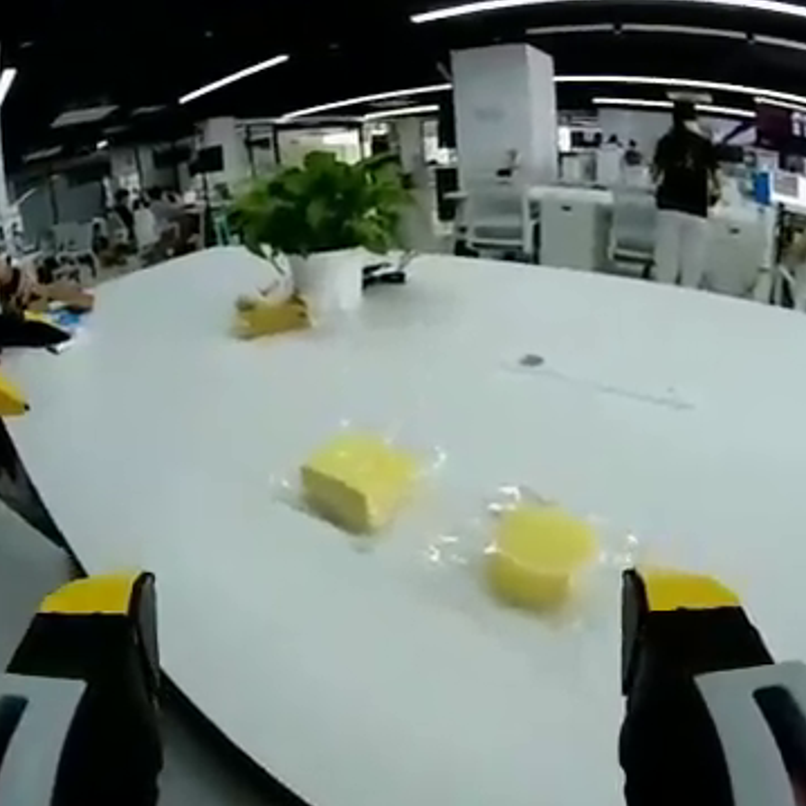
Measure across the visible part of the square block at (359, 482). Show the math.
Physical size ≈ 9.6 cm
Edges: (310, 457), (403, 504)
Size in the image = sqrt((403 - 310)^2 + (504 - 457)^2) = 104 px
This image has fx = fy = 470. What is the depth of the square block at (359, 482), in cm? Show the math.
Distance = focal length * physical size / size in the image = 470 * 9.6 / 104 = 43.4 cm
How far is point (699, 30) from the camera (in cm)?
326.7
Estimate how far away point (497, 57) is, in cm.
459.1
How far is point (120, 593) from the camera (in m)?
0.086
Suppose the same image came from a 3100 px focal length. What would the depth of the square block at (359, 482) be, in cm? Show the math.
Distance = focal length * physical size / size in the image = 3100 * 9.6 / 104 = 286.2 cm
